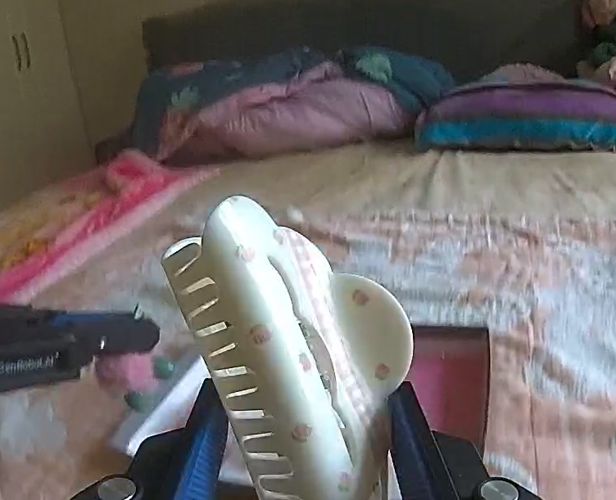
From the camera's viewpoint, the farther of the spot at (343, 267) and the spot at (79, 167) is the spot at (79, 167).
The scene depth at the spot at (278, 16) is 7.1 ft.
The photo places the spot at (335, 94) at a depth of 4.7 ft.
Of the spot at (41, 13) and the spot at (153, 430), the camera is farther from the spot at (41, 13).
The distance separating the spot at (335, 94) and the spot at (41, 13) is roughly 7.4 ft.
